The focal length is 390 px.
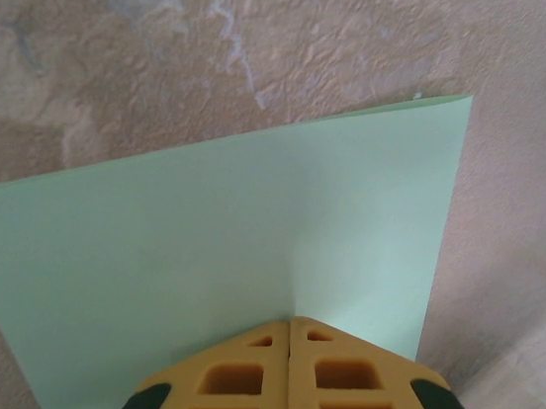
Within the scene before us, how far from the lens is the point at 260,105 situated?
0.07 metres

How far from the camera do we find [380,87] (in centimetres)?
7.6

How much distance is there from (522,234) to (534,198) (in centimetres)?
1.5

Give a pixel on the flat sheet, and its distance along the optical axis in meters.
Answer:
[219, 227], 0.072 meters

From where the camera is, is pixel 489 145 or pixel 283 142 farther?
pixel 489 145

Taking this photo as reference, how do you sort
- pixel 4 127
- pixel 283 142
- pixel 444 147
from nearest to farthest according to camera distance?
pixel 4 127 < pixel 283 142 < pixel 444 147

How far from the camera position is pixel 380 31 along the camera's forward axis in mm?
71

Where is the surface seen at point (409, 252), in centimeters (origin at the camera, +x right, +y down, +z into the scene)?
(3.7, 1.3, 10.5)

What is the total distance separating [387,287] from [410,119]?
4.8cm

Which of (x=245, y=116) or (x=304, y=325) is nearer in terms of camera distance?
(x=245, y=116)

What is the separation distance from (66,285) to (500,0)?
104mm

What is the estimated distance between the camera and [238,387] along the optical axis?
7.5cm

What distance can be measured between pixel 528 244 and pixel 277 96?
126 mm

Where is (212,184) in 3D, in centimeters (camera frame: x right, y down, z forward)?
(-1.1, -0.4, 6.8)

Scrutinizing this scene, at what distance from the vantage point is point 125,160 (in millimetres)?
59

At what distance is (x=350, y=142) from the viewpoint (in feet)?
0.26

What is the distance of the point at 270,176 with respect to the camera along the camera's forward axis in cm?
7.3

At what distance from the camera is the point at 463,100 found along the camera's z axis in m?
0.09
